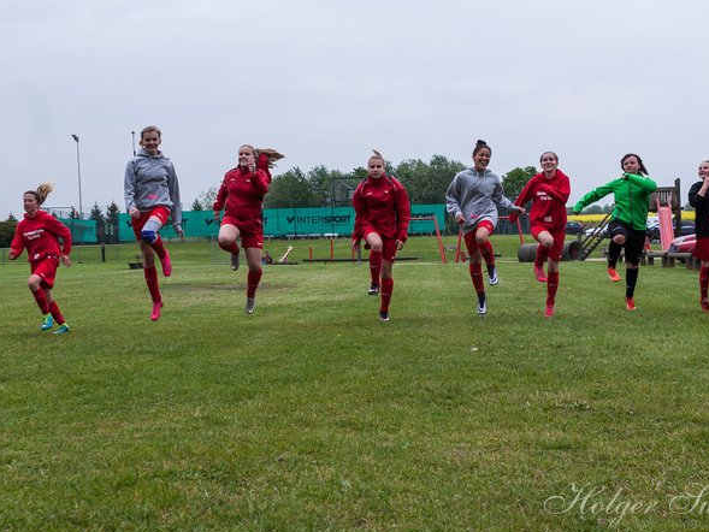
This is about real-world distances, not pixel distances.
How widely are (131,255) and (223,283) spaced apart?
29.7 metres

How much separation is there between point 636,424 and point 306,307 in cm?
927

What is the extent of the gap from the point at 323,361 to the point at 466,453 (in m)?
3.43

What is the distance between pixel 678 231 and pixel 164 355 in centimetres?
3470

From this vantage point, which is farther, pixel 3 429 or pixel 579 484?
pixel 3 429

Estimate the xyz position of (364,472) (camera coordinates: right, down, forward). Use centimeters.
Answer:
(4, 113, 480)

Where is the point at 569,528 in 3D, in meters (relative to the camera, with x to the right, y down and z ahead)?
(0.94, 1.16, 4.00)

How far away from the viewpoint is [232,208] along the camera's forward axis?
37.8 ft

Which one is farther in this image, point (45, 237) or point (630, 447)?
point (45, 237)

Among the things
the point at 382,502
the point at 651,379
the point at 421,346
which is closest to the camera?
the point at 382,502

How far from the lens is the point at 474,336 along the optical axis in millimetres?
10266

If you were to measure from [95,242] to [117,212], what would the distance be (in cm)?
1426

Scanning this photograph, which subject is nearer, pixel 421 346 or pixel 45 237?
pixel 421 346

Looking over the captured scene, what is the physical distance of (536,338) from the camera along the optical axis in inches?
393

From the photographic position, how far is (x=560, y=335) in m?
10.3

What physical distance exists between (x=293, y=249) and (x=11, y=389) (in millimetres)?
41220

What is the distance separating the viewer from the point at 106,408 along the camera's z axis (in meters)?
6.46

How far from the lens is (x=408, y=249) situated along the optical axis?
4856 centimetres

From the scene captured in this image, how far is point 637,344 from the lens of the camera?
31.1 ft

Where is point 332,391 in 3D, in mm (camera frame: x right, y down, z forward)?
(-194, 1014, 7048)

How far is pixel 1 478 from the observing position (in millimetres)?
4594

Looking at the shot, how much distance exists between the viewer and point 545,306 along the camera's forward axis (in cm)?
1350

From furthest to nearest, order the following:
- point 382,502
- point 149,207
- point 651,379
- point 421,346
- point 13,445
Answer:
1. point 149,207
2. point 421,346
3. point 651,379
4. point 13,445
5. point 382,502
